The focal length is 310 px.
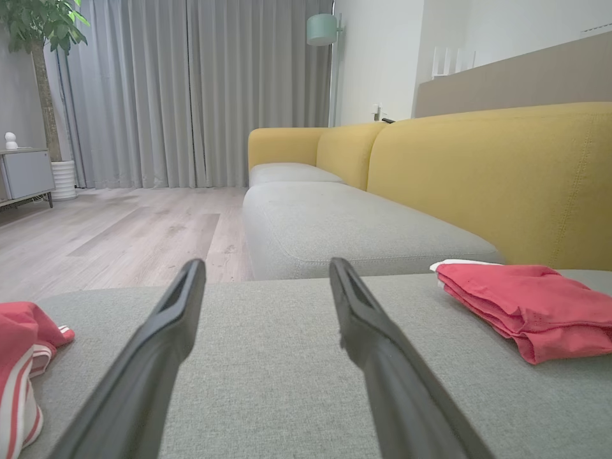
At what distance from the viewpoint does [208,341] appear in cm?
31.2

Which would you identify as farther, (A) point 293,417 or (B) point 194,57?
(B) point 194,57

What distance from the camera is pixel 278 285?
0.453m

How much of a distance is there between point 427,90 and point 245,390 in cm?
193.5

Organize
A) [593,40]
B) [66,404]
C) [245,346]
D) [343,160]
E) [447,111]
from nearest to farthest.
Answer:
[66,404] < [245,346] < [593,40] < [447,111] < [343,160]

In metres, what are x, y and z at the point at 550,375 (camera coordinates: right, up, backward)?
(0.223, -0.133, -0.299)

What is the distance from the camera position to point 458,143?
106.7cm

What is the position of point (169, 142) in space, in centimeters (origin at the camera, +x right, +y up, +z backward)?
(-155.9, 100.5, -345.1)

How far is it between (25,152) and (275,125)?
2.432 metres

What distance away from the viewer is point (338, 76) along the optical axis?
332.9 centimetres

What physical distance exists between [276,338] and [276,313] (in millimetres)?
52

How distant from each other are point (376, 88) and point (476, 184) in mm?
1732

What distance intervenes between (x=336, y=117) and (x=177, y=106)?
5.776 ft

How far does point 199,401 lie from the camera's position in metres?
0.238

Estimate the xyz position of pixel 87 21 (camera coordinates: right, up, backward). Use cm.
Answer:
(-226.0, 218.7, -298.4)

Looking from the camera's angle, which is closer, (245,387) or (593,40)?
(245,387)

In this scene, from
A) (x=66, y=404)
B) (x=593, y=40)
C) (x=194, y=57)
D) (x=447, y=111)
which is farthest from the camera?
(x=194, y=57)

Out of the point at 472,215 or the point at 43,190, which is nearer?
the point at 472,215

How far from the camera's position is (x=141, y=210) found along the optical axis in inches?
94.74

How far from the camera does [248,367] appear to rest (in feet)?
0.917

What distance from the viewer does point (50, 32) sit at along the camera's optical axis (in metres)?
2.334

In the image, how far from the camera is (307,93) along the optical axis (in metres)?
3.643

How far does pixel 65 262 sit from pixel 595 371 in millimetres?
1791
